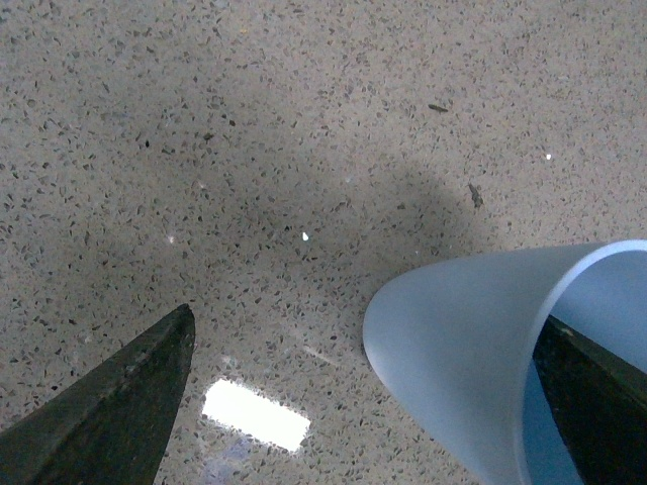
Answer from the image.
Q: Depth check: is the spot at (x=61, y=320) in front of the spot at (x=558, y=178) from the camera's point of view?
[A] Yes [B] No
A: [A] Yes
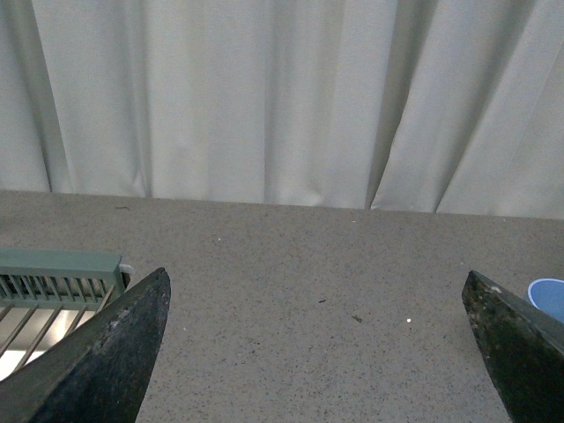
Q: Depth check: is the spot at (x=466, y=241) in front of the spot at (x=476, y=309) from the camera's point of view?
[A] Yes [B] No
A: [B] No
